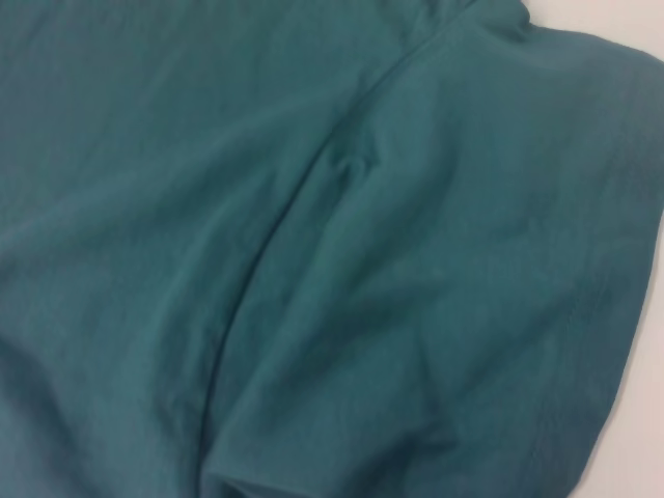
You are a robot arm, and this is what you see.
Given the point at (x=233, y=308) and the point at (x=17, y=42), return the one farther from the camera.
Answer: point at (x=17, y=42)
distance the point at (x=11, y=232) and the point at (x=233, y=308)
Measure in cm. Just the number.
Answer: 8.1
What is the distance between the camera and the point at (x=493, y=65)? Measure in cm. Just the number.
Answer: 23.8
Distance from camera to the point at (x=44, y=93): does it exceed 59 centimeters? Answer yes or no.
Answer: No.
Depth estimate for the point at (x=537, y=208), please. Measure in cm. Just the number.
Answer: 21.9
Work out how far the point at (x=11, y=232) is from the camera's viewpoint. Measure in cm. Just the number.
Answer: 21.6
Checking: how far is the point at (x=513, y=97) from the point at (x=537, y=208)? Measure in cm. Just the number.
Answer: 4.5
